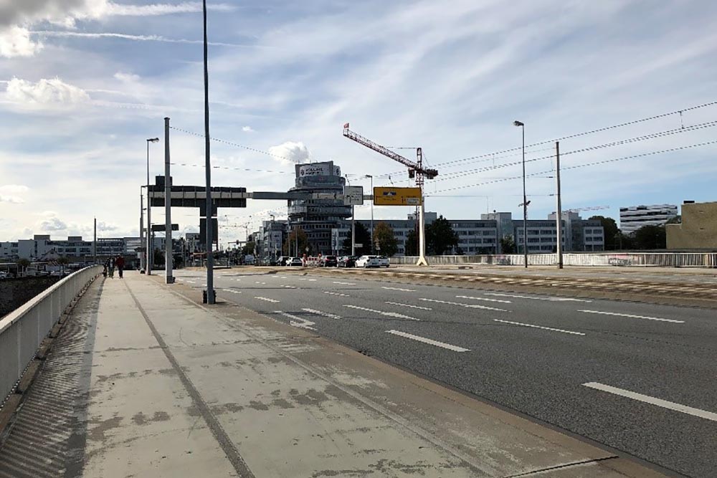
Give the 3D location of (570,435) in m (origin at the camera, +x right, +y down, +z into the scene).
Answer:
(2.00, 1.85, 5.63)

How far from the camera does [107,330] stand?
13.1 meters

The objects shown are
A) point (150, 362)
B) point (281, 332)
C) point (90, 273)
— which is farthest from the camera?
point (90, 273)

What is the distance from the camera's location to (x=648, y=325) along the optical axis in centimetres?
1280

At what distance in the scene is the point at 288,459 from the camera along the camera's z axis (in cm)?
483

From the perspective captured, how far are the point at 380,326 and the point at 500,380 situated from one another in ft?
19.7

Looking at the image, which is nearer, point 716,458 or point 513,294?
point 716,458

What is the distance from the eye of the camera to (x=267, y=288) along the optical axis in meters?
29.0

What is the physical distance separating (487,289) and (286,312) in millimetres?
10329

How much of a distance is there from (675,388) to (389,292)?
17.7 meters

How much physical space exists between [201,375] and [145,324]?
6.60 metres

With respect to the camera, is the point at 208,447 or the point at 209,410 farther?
the point at 209,410

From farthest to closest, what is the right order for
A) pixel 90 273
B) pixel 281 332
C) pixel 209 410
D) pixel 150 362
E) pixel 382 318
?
pixel 90 273
pixel 382 318
pixel 281 332
pixel 150 362
pixel 209 410

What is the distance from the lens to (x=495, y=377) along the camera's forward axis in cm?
827

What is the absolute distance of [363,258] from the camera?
69188 mm

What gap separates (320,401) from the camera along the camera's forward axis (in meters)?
6.61

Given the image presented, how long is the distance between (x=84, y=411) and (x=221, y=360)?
2950 millimetres

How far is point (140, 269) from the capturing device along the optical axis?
219 feet

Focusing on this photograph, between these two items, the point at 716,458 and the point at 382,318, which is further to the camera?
the point at 382,318

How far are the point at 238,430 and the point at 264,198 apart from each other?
49.1m

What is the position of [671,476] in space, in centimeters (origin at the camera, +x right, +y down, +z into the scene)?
(238, 181, 455)

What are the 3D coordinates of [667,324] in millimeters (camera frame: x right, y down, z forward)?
(6716, 1852, 12961)

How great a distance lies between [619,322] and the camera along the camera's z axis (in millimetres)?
13352
